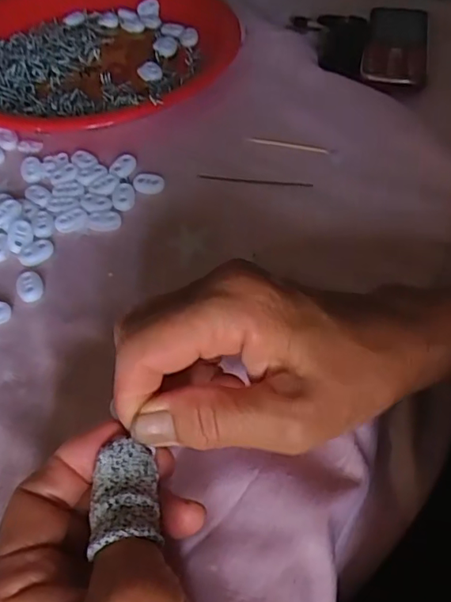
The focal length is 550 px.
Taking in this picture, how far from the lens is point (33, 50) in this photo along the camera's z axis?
491 mm

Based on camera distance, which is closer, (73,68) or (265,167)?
(265,167)

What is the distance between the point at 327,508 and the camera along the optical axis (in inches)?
9.13

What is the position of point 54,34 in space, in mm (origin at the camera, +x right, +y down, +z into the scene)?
(-157, -243, 516)

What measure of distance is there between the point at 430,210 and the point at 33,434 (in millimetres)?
275

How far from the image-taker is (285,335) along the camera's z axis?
19.9cm

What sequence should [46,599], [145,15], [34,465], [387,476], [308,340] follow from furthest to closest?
[145,15], [387,476], [34,465], [308,340], [46,599]

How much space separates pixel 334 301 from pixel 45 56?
39.4 cm

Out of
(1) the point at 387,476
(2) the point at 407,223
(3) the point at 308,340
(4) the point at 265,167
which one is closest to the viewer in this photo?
(3) the point at 308,340

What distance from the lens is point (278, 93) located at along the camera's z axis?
1.467 ft

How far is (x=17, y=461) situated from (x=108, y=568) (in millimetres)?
110

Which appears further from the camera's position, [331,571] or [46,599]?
[331,571]

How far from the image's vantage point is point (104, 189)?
379mm

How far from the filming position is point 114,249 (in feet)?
1.145

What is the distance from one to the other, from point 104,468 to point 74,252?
18.6 cm

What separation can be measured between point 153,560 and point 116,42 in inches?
18.50

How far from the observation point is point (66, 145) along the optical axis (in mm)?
404

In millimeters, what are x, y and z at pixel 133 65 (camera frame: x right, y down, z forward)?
(-79, -201, 482)

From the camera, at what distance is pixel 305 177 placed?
38.8 centimetres

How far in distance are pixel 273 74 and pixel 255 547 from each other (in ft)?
1.231

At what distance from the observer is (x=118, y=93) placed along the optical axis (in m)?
0.456

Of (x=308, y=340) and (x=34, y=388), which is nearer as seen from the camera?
(x=308, y=340)

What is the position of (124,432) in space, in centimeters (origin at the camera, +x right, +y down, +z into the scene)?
(-3.9, 5.1, 20.9)
